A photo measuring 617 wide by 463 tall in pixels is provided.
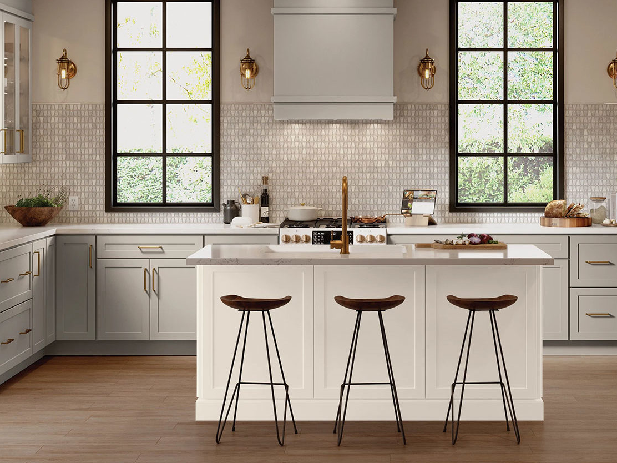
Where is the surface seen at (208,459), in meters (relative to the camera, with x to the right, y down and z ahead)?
(-0.47, 1.09, 4.46)

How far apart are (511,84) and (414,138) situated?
2.90ft

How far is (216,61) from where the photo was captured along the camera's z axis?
725cm

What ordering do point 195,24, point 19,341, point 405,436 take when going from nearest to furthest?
point 405,436 < point 19,341 < point 195,24

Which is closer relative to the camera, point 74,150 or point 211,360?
point 211,360

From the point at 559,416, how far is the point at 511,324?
2.14 feet

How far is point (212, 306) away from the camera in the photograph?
16.4ft

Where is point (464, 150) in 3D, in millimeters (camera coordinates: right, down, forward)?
(1239, -645, 7227)

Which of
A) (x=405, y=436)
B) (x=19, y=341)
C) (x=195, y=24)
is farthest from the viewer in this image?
(x=195, y=24)

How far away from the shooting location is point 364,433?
15.8ft

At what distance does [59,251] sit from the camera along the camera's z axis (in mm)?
6845

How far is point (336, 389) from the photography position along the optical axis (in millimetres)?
4989

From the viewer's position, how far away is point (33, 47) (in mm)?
7316

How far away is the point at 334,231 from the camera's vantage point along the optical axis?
20.9ft

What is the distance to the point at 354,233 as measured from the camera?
21.2 feet

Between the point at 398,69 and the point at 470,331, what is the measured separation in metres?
2.95

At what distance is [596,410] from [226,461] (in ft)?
7.16

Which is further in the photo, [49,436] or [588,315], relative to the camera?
[588,315]

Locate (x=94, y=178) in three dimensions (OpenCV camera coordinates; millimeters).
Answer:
(-1683, -419, 7379)

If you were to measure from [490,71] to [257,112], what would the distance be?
73.6 inches

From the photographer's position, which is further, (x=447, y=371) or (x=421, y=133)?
(x=421, y=133)

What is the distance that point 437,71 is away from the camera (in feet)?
23.4

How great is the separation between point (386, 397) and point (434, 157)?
107 inches
